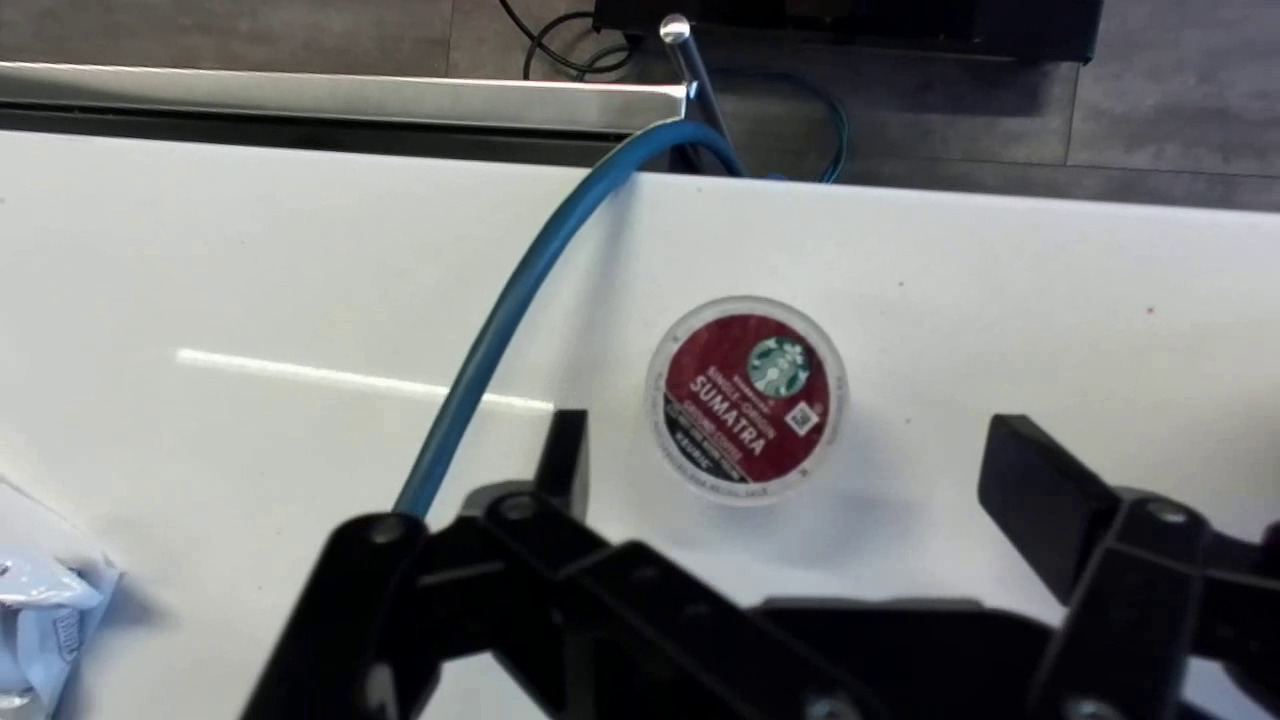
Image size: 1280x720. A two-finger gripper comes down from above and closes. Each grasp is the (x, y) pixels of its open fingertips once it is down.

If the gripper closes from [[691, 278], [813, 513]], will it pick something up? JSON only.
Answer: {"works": true}

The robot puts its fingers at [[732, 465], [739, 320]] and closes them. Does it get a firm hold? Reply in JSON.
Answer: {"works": false, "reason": "too_narrow"}

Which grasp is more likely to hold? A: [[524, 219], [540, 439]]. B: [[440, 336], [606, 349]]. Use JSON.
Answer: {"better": "B", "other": "slips"}

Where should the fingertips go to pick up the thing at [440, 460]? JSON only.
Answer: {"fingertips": [[438, 368], [632, 287]]}

